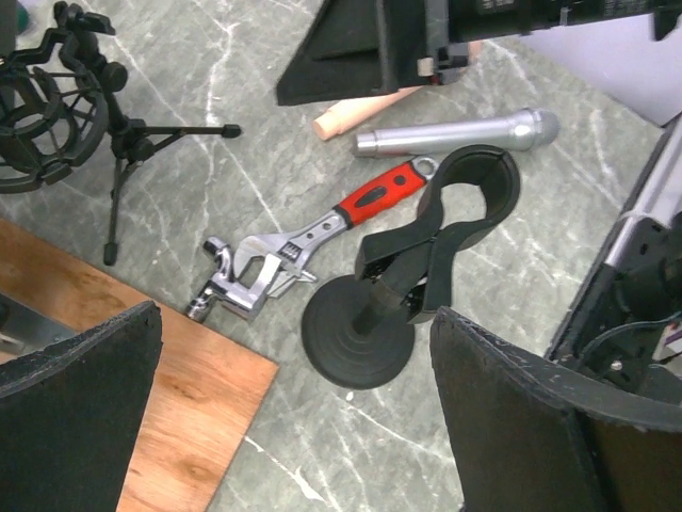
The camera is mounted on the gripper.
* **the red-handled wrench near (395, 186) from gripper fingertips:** 368 mm
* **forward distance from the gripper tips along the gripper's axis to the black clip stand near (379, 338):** 135 mm
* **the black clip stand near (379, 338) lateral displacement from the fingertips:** right: 66 mm
